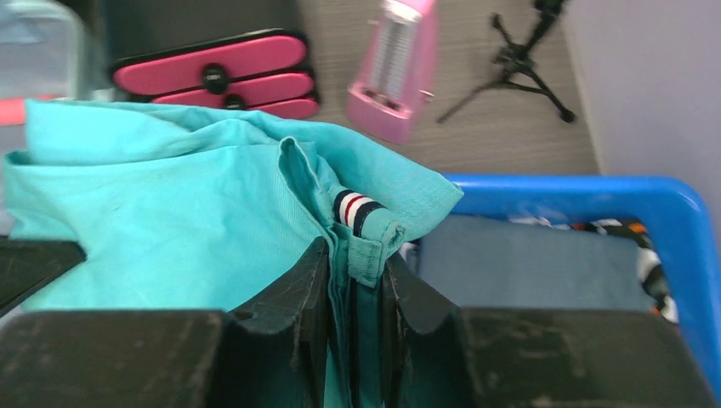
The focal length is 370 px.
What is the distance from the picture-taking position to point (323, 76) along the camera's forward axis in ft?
1.72

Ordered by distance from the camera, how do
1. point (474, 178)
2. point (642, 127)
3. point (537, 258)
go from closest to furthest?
point (474, 178), point (537, 258), point (642, 127)

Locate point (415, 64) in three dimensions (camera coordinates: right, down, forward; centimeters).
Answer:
(5.5, -14.6, 38.0)

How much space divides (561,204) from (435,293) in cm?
37.0

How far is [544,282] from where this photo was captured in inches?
15.80

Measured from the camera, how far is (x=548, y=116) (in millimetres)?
520

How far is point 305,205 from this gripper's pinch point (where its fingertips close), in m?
0.03

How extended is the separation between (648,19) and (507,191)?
10.70 inches

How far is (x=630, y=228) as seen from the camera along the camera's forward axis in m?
0.41

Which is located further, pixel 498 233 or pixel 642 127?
pixel 642 127

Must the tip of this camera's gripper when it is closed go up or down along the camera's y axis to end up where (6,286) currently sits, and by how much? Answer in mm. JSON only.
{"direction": "down", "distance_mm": 25}

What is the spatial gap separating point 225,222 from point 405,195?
10.5 cm

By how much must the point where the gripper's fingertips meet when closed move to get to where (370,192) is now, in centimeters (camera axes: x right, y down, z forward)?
(0.6, -2.2, 0.5)

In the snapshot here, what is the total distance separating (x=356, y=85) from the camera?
17.77 inches

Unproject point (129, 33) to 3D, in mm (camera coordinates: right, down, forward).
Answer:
(-213, -157, 332)

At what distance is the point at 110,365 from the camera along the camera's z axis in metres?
0.03

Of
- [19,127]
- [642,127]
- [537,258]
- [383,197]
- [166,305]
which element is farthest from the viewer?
[19,127]

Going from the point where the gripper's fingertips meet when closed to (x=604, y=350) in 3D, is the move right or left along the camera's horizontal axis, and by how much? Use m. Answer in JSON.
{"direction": "right", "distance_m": 0.025}

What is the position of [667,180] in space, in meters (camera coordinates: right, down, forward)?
(0.311, -0.025, 0.372)

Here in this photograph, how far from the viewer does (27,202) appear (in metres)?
0.20

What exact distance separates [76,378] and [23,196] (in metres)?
0.23

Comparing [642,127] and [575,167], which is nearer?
[642,127]

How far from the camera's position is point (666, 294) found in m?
0.39

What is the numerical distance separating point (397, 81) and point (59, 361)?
411mm

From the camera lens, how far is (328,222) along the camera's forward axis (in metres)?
0.14

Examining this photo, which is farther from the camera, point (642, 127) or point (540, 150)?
point (540, 150)
